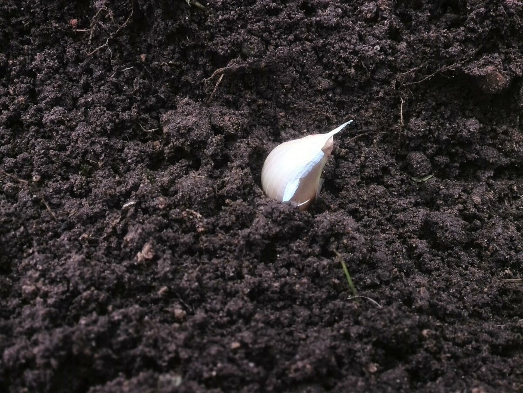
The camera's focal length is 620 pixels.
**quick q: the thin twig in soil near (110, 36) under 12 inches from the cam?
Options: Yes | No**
Yes

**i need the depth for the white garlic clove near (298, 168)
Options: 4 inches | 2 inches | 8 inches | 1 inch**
8 inches

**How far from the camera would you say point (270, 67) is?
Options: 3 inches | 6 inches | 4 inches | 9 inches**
9 inches

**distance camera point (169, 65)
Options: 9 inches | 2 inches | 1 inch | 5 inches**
9 inches

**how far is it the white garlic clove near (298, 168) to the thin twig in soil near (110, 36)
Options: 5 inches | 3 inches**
3 inches

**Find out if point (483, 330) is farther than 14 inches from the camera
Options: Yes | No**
No

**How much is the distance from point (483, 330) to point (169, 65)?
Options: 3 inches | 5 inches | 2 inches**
5 inches

